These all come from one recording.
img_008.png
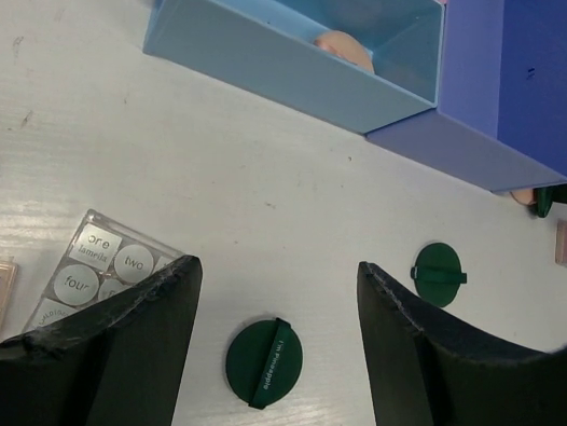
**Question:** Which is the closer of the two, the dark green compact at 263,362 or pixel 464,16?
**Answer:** the dark green compact at 263,362

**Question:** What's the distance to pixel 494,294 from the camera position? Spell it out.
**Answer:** three hundred eighty-six millimetres

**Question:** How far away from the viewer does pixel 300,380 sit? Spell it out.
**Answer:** two hundred seventy-eight millimetres

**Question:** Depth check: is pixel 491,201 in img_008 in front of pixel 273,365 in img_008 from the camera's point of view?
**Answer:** no

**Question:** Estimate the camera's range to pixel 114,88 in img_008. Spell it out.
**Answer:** two hundred thirty-nine millimetres

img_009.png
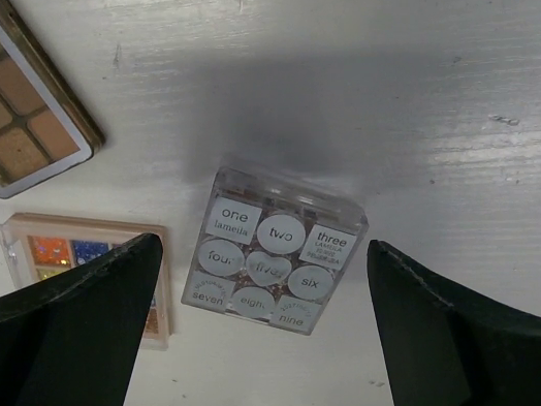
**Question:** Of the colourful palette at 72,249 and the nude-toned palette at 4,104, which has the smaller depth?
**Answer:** the nude-toned palette

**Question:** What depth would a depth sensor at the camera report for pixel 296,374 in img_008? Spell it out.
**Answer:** two hundred seventy-two millimetres

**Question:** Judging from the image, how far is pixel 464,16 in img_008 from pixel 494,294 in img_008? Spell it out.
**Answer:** two hundred sixty-four millimetres

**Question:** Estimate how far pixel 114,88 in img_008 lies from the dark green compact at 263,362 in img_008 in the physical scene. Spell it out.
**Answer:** one hundred eighty-three millimetres

